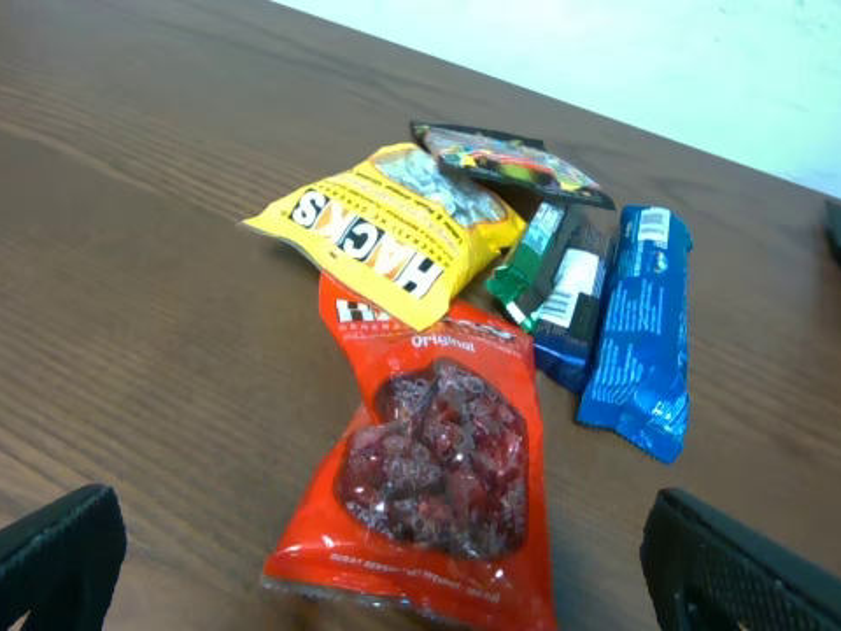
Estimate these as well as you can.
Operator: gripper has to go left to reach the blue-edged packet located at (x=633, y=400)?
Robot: no
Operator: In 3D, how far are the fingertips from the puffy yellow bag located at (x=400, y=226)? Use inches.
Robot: ~8.3 inches
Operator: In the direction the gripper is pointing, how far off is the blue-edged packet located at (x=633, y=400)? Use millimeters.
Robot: ~158 millimeters
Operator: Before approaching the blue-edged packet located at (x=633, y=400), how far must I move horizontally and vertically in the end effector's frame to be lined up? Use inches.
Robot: right 4.9 inches; down 3.3 inches
